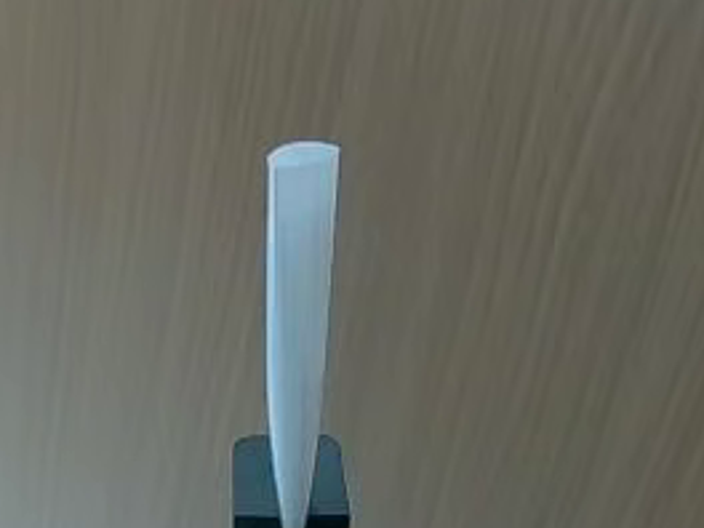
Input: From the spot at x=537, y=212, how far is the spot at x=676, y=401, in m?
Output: 0.073
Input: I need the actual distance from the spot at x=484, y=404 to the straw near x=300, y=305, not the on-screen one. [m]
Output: 0.249
